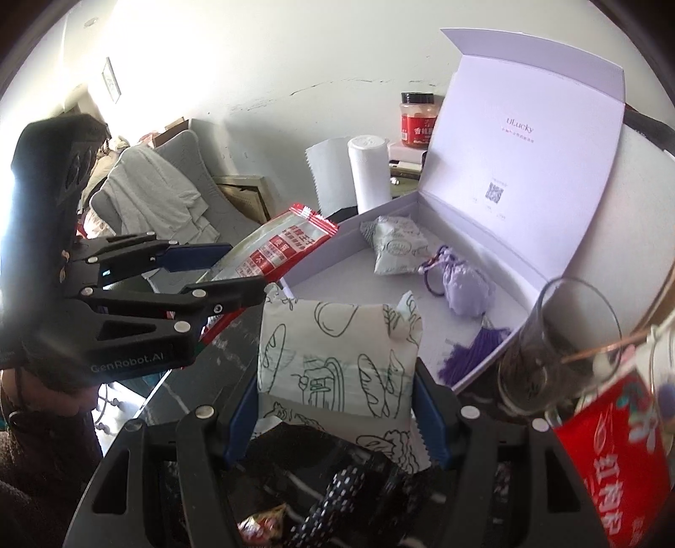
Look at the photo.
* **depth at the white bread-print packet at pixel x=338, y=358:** 100 mm.
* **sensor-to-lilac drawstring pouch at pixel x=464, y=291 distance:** 246 mm.
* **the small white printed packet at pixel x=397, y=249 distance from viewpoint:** 288 mm.
